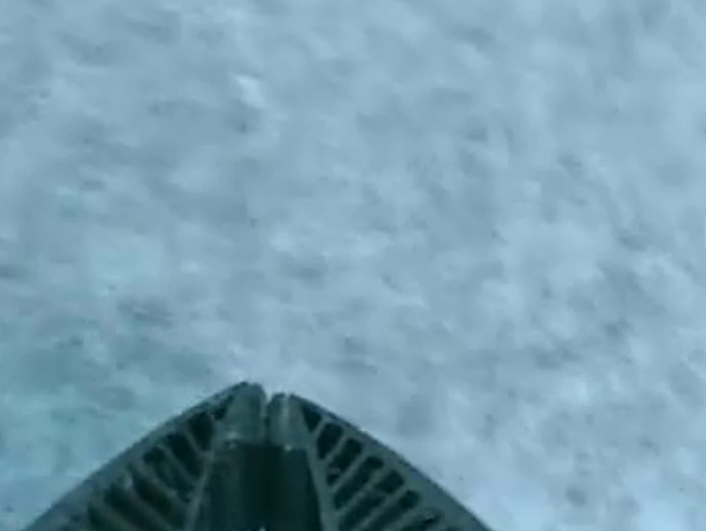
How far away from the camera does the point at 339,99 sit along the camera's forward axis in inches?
5.90

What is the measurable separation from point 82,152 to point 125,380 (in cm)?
3.7

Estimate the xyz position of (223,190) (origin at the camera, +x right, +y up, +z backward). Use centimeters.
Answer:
(-2.1, 1.2, -14.5)

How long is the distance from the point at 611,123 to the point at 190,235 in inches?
2.83

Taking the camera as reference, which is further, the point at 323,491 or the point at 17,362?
the point at 17,362

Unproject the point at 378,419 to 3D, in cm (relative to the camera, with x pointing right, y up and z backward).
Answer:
(0.4, -2.4, -14.2)

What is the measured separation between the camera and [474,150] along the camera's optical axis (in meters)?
0.151

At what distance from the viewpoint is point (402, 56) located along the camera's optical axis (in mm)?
152

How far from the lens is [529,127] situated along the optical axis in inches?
6.01

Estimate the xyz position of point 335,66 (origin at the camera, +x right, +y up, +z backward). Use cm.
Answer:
(-0.3, 3.3, -15.1)

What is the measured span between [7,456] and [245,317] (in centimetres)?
4.0

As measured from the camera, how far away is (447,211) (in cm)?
14.9

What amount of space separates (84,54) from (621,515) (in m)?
0.111

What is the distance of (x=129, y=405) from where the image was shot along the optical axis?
0.138 meters

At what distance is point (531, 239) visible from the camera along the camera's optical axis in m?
0.149

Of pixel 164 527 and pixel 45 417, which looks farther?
pixel 45 417

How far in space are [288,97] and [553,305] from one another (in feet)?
0.178

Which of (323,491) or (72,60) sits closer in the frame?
(323,491)

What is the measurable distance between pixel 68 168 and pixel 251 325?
3.8 centimetres

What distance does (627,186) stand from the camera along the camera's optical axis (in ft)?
0.500

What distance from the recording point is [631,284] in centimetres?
14.9
